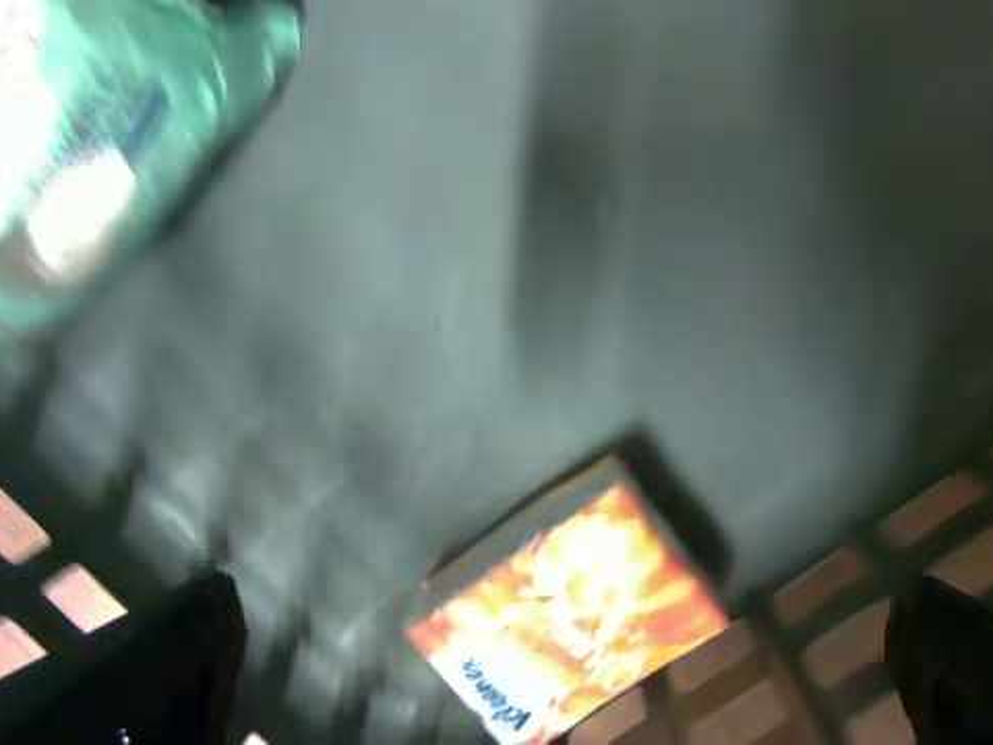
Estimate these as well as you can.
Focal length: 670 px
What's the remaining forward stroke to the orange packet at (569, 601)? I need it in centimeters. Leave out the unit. 7.4
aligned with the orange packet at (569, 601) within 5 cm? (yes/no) no
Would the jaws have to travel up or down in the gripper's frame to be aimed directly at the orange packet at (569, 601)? down
